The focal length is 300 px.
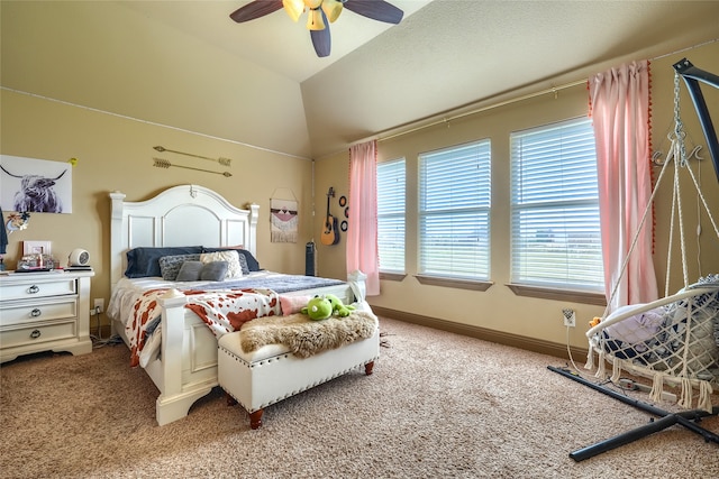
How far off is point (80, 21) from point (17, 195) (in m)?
1.61

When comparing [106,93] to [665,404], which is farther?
[106,93]

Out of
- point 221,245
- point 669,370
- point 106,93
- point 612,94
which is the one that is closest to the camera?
point 669,370

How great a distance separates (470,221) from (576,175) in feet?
3.28

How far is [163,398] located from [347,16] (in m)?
3.06

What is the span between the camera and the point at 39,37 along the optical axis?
246 cm

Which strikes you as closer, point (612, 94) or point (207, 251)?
point (612, 94)

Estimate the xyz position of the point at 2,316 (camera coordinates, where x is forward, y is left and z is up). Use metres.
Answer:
(2.28, 2.74, -0.60)

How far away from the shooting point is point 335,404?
1824 mm

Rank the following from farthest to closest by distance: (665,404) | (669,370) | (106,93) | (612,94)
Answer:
(106,93), (612,94), (665,404), (669,370)

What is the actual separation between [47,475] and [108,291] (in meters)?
2.24

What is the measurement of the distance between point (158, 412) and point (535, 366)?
2.63 meters

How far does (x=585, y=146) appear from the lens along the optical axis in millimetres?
2494

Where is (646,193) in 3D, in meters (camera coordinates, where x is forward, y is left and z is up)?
(2.14, -2.07, 0.33)

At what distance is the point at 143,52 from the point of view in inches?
110

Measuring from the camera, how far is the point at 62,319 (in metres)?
2.52

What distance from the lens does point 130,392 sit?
196 cm

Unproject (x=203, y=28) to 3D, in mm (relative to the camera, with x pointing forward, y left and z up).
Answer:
(2684, 1410, 1913)

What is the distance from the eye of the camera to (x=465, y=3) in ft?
7.41

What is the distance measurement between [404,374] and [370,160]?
8.89 ft

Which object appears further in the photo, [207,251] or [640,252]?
[207,251]

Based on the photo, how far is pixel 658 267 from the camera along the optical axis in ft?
7.11

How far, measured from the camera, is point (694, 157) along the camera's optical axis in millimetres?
2047
